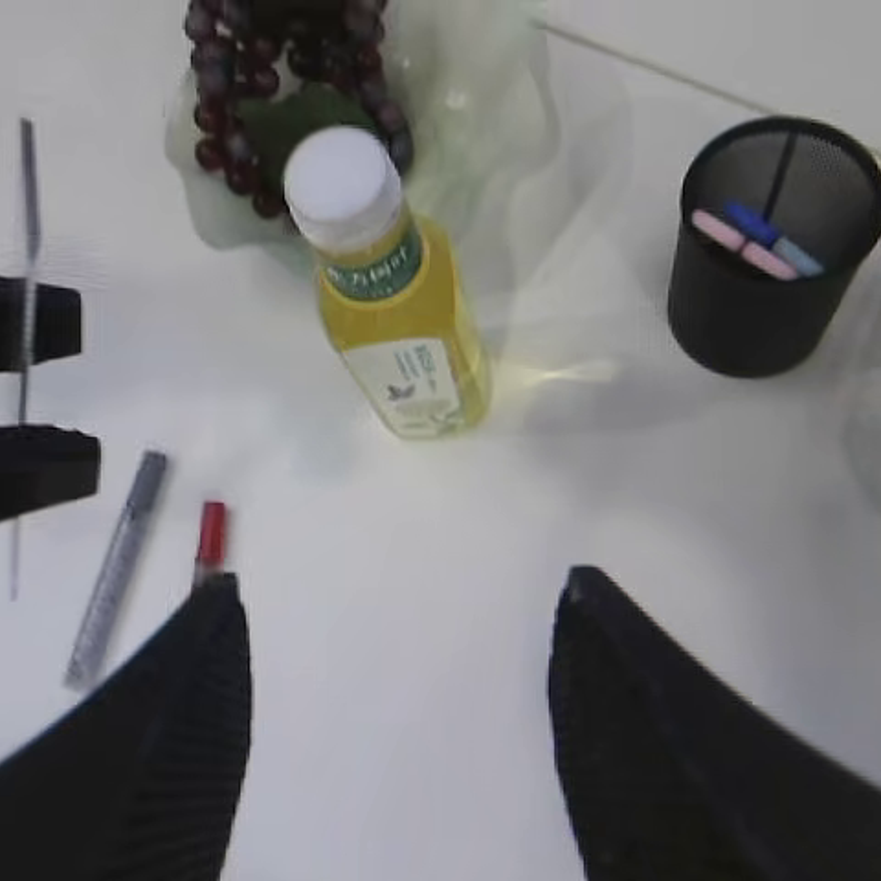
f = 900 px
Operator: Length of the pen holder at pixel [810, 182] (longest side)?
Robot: around 4.9 inches
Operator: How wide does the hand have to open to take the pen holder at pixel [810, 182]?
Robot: around 3.1 inches
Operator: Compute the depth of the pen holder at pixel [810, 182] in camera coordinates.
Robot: around 16.6 inches
